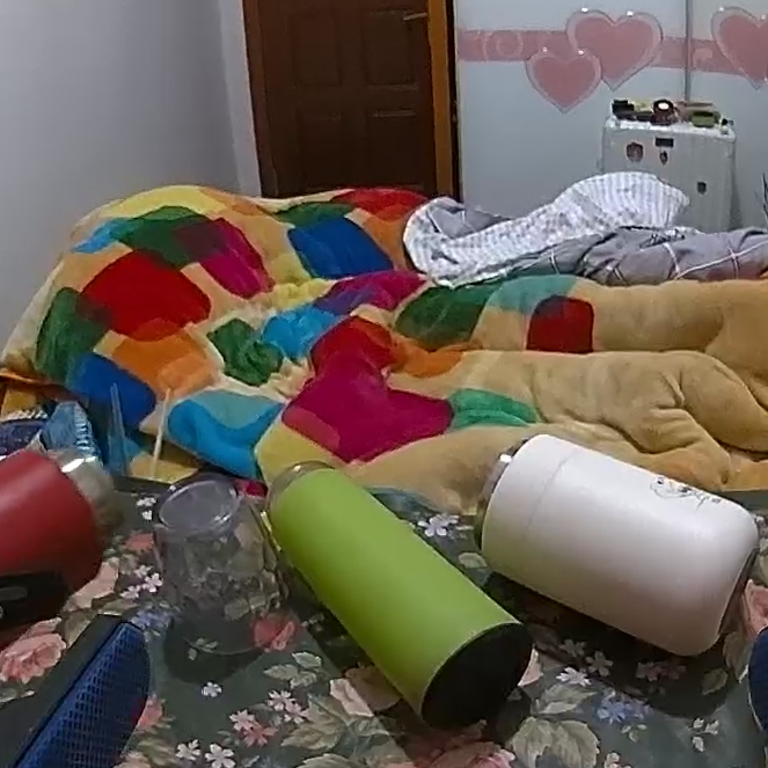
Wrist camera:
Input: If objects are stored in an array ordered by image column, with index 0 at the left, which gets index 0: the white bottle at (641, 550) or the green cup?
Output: The green cup.
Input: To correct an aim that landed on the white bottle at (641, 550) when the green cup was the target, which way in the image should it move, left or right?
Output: Left.
